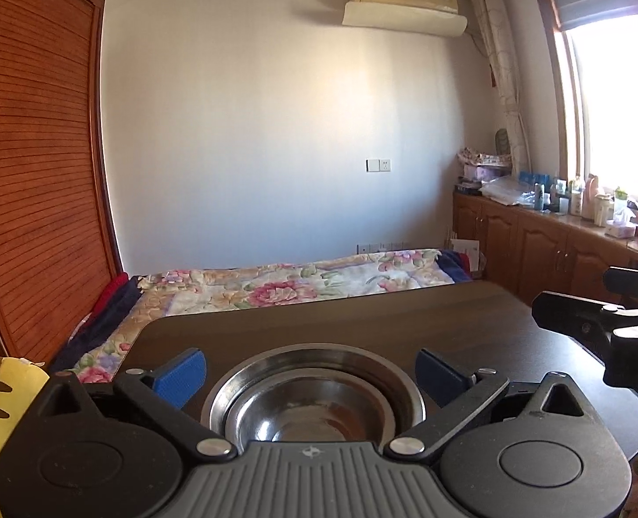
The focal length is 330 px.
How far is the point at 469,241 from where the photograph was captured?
210.0cm

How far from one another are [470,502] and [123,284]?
4.695ft

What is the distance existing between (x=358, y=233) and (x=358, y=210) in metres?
0.166

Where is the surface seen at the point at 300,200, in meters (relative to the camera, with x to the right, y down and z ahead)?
(-0.126, -0.405, 2.225)

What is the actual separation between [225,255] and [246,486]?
2.313m

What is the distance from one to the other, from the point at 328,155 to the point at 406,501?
2.247 m

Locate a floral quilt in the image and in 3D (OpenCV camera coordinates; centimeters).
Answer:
(292,283), at (-11.1, 10.4, 137.9)

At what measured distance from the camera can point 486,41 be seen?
173.8 cm

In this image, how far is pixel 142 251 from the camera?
2.178 metres

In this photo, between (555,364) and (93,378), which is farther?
(93,378)

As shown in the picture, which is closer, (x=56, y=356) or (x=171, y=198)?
(x=56, y=356)

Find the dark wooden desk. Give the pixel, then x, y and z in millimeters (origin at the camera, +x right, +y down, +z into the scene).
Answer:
(354, 323), at (55, 101, 506)

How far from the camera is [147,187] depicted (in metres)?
2.054

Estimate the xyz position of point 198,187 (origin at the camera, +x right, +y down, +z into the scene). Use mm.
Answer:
(-823, -502, 2107)

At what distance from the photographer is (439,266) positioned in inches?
56.55

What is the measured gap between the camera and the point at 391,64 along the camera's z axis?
201.0cm

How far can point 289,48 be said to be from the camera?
1911mm

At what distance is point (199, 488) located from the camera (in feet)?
0.146

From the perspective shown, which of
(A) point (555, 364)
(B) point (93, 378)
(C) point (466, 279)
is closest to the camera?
(A) point (555, 364)
